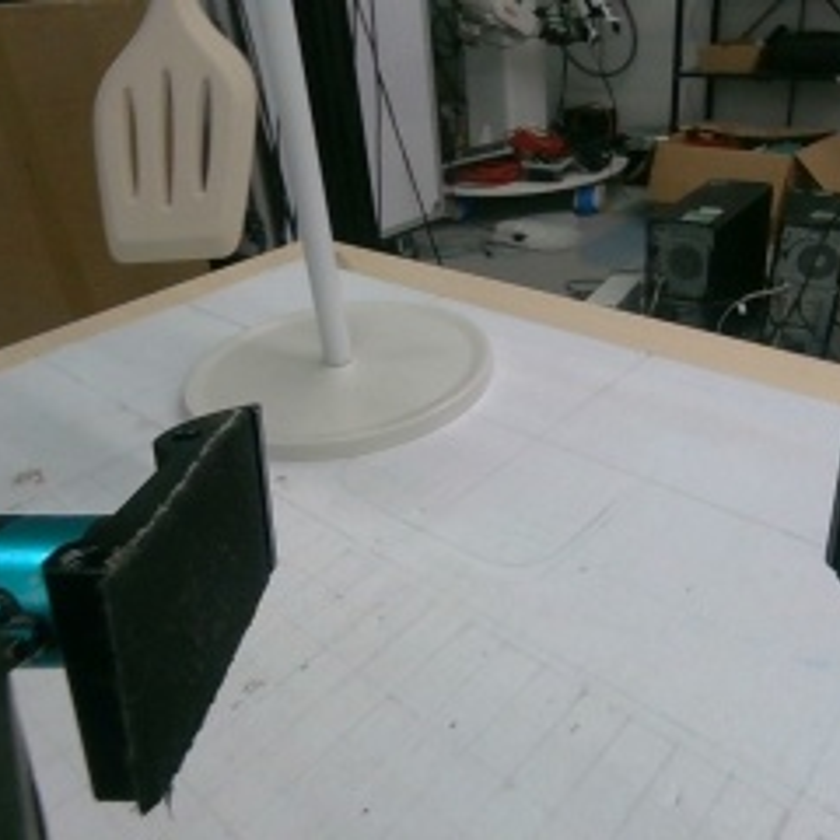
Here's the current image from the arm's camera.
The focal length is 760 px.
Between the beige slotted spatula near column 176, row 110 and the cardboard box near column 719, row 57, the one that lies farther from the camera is the cardboard box.
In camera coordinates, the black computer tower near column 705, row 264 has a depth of 67 inches.
